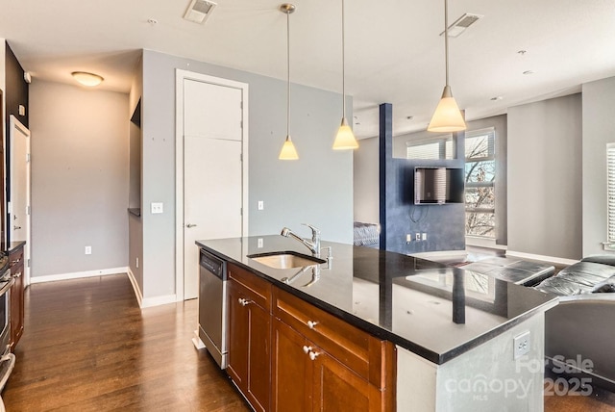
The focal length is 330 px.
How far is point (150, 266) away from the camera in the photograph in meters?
3.79

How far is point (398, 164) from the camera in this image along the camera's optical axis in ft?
21.0

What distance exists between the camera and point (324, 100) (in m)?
5.21

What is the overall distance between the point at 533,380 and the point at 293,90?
452cm

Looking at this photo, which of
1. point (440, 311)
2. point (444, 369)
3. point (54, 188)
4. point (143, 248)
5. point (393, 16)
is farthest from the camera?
point (54, 188)

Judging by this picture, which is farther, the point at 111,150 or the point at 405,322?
the point at 111,150

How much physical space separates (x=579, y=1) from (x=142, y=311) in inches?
204

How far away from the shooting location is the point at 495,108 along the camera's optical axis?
6.58m

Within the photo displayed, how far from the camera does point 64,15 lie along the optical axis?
119 inches

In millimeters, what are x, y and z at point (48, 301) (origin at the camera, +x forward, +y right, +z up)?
(3842, -3022, -1116)

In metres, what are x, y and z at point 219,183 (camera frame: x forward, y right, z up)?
(4.23, -1.13, 0.29)

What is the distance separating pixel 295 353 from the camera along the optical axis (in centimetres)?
141

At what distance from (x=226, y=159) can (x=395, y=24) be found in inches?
97.5

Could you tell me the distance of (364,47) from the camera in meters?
3.79

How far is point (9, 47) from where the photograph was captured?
11.9ft

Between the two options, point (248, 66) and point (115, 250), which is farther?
point (115, 250)

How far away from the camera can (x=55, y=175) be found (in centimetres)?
486

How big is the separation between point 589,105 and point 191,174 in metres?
5.96

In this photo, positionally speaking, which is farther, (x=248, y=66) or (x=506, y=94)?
(x=506, y=94)

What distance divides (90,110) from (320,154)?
142 inches

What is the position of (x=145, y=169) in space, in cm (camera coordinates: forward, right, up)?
(377, -185, 41)

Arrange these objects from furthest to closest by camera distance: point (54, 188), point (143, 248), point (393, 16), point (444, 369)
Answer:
point (54, 188) → point (143, 248) → point (393, 16) → point (444, 369)

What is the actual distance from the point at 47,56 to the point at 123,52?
946 millimetres
